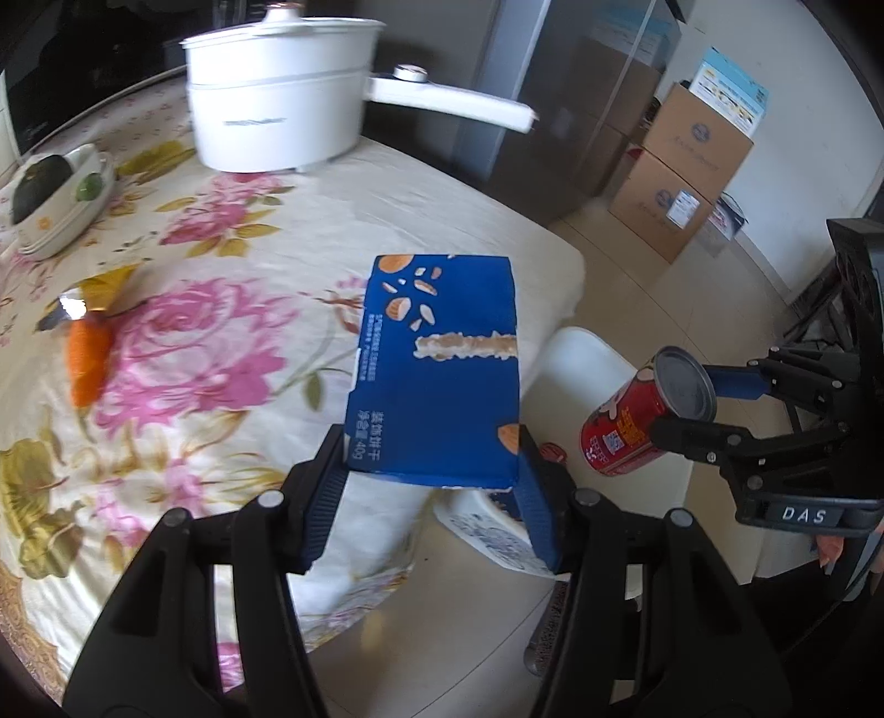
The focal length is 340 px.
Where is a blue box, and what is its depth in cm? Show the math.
Location: (442, 364)
Endpoints: (356, 367), (519, 374)
Size in pixels = √((519 − 356)² + (374 − 367)²) = 163 px
Real size ≈ 5.5 cm
Distance = focal length × real size ÷ size in pixels = 340 × 5.5 ÷ 163 = 11.5 cm
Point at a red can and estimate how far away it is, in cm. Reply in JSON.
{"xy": [636, 425], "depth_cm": 15.1}
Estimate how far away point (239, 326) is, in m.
0.21
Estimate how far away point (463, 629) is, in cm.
35.8
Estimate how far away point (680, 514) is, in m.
0.06
